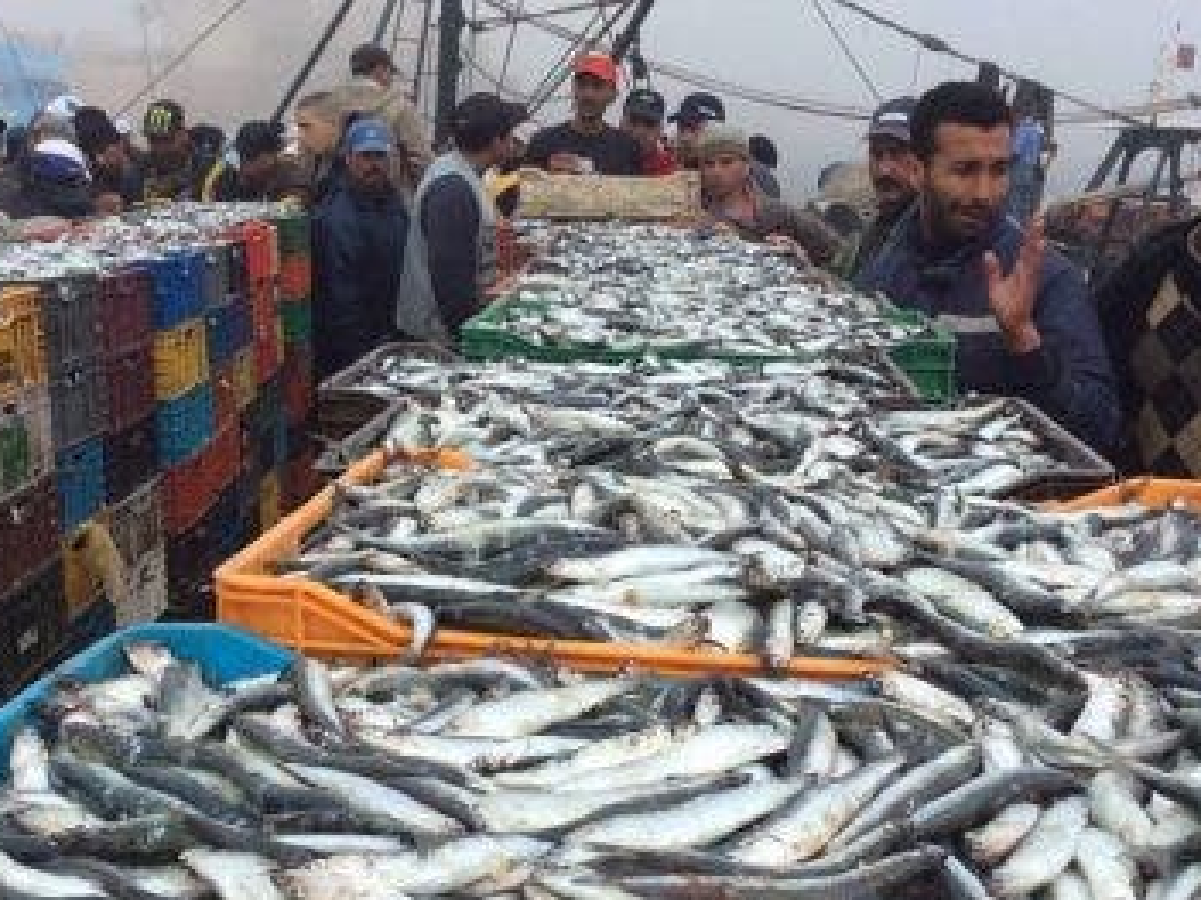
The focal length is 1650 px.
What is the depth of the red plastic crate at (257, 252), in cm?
946.1
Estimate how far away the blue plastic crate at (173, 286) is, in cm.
764.6
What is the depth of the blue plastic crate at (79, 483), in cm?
644.9
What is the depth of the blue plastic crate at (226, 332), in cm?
863.7
